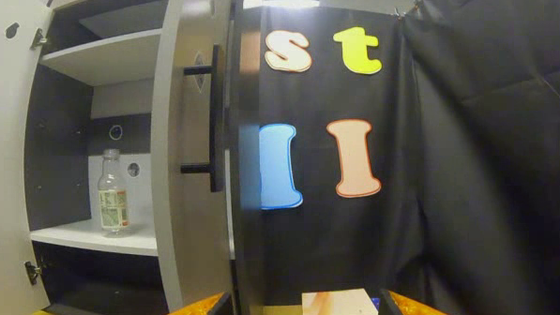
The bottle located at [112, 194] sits 56.6 cm from the camera.
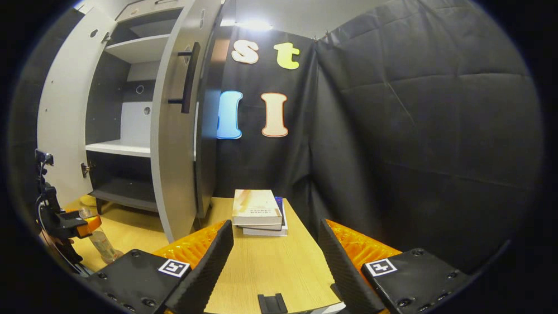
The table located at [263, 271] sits 42.5 cm from the camera.
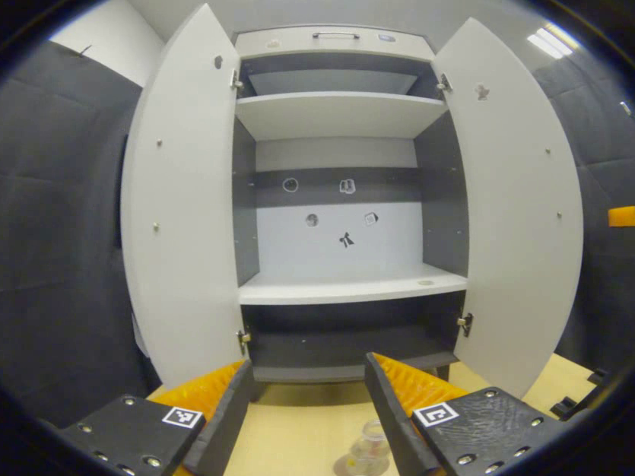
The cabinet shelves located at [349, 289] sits 47.8 cm from the camera.
